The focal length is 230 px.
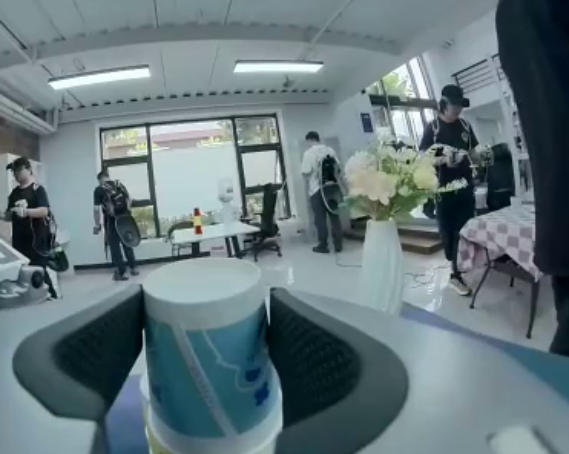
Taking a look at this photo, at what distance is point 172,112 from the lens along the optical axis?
11.430 feet

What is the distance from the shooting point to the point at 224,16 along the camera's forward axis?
168.3cm

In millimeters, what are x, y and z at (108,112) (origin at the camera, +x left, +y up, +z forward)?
(2906, 1877, 2802)

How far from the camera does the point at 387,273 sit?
0.405 metres

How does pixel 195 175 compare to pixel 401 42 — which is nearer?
pixel 401 42

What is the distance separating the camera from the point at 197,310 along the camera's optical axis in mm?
78

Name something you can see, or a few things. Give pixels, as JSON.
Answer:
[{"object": "blue cup", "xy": [201, 367]}]

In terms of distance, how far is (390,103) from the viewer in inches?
206.47

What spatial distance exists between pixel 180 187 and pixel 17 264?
13.566 feet

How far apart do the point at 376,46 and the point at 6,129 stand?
5426mm

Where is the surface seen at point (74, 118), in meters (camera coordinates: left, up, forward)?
(3.481, 1.739, 2.541)

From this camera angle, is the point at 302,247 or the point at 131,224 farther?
the point at 302,247

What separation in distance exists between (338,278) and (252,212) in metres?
2.272

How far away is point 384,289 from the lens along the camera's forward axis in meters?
0.411

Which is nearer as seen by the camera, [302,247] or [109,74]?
[109,74]

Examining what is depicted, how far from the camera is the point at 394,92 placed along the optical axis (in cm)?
526.8

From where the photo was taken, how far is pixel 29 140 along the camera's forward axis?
80.39 inches

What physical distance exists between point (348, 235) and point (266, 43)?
3.342 m
